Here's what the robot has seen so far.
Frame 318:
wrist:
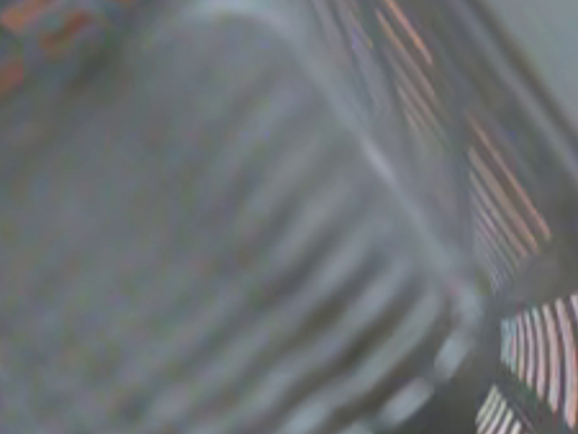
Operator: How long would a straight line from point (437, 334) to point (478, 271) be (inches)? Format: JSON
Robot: {"estimate_in": 1.3}
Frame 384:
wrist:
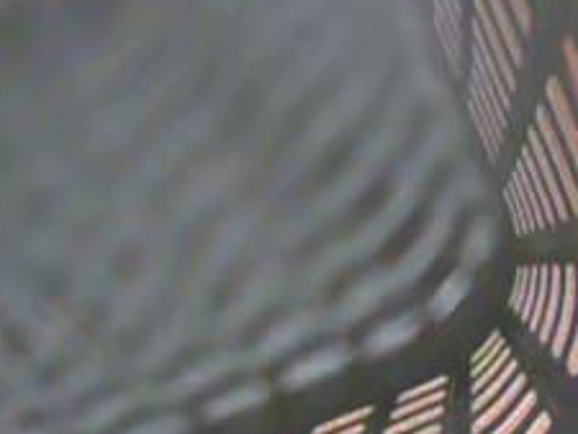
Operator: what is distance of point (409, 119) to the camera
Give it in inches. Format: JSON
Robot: {"estimate_in": 13.3}
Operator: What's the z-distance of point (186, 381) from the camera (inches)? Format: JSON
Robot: {"estimate_in": 14.2}
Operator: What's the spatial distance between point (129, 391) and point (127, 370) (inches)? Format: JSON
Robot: {"estimate_in": 0.3}
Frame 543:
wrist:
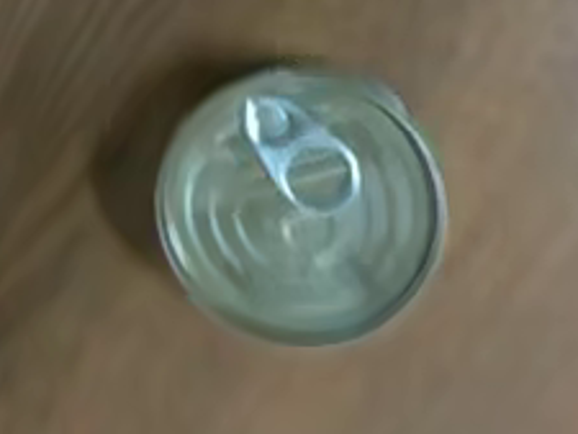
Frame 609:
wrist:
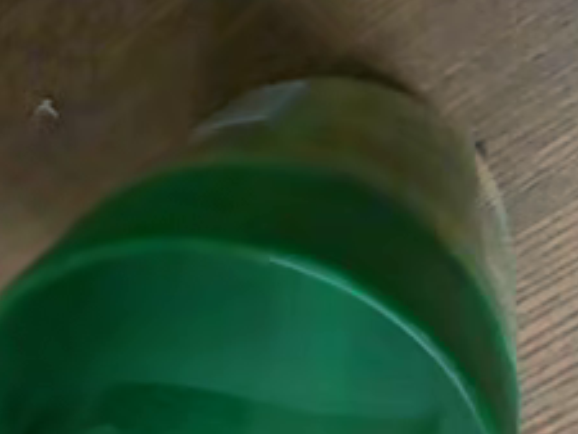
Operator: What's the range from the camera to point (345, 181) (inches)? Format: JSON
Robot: {"estimate_in": 3.8}
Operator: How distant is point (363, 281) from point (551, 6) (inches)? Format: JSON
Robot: {"estimate_in": 3.6}
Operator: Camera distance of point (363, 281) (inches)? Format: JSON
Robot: {"estimate_in": 3.2}
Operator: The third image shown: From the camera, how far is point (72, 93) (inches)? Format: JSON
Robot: {"estimate_in": 10.1}
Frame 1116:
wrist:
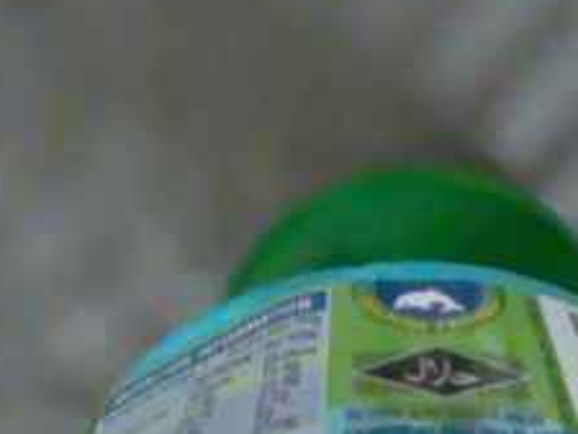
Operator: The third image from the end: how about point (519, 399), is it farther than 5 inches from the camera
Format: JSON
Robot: {"estimate": true}
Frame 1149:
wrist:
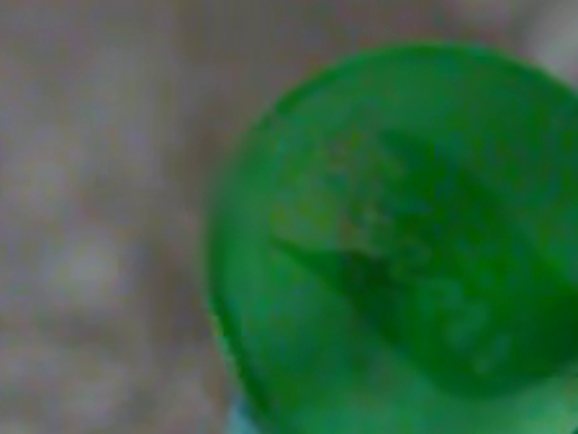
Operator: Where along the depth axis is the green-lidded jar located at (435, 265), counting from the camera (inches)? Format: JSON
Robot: {"estimate_in": 4.8}
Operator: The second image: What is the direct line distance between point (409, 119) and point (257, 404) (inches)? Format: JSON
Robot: {"estimate_in": 5.2}
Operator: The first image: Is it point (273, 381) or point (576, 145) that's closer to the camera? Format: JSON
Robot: {"estimate": "point (576, 145)"}
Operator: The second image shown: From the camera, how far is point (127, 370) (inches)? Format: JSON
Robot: {"estimate_in": 14.4}
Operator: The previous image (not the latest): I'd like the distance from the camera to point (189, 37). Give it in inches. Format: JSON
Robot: {"estimate_in": 8.5}
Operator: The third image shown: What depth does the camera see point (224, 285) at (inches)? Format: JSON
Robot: {"estimate_in": 9.2}
